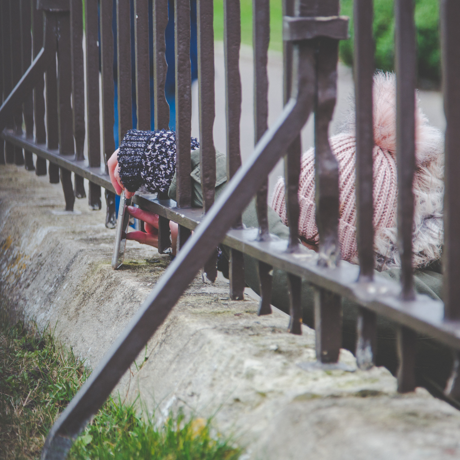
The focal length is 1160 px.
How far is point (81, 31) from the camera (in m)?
1.895
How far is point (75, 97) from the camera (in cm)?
190.4
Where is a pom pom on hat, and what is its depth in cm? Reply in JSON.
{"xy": [390, 121], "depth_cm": 150.6}
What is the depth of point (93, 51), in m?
1.865
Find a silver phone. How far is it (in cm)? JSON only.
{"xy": [120, 233], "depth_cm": 165.9}
